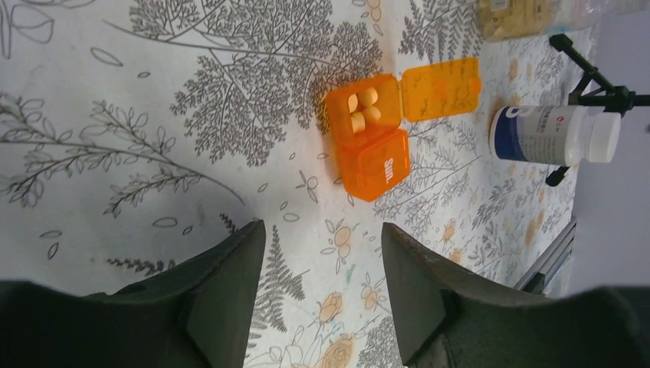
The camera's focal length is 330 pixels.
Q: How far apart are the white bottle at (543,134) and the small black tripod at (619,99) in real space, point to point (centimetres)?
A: I'd say 21.9 centimetres.
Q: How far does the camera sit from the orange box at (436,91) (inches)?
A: 6.7 inches from the camera.
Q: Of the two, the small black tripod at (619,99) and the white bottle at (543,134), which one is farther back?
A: The small black tripod is the more distant one.
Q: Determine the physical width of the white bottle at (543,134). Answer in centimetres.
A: That'd be about 4.8 centimetres.
